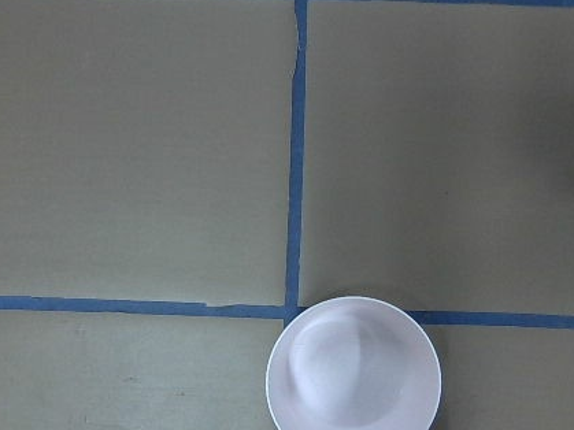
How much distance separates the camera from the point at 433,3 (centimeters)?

About 47.6 cm

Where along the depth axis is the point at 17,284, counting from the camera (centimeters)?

About 47.9 cm

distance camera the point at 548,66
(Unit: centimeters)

About 47.1 cm

